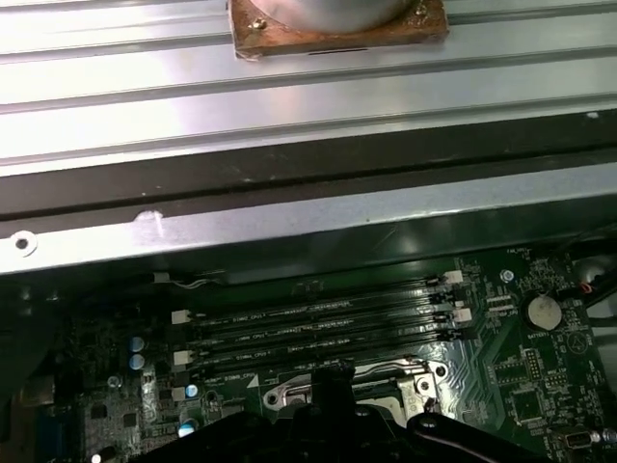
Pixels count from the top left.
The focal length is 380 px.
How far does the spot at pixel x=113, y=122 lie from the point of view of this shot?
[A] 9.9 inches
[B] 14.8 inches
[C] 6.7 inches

[A] 9.9 inches

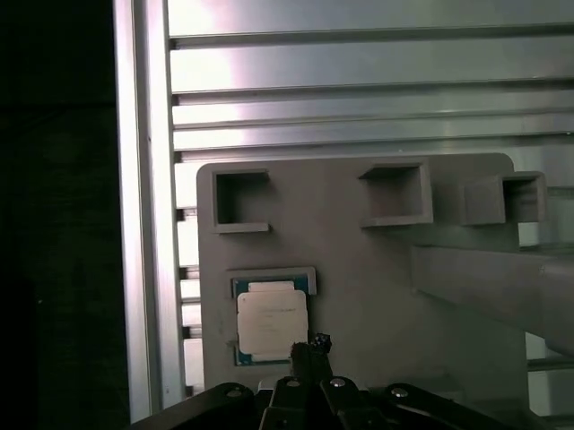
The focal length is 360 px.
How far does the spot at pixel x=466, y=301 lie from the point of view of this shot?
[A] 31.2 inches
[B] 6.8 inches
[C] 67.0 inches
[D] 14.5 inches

[B] 6.8 inches

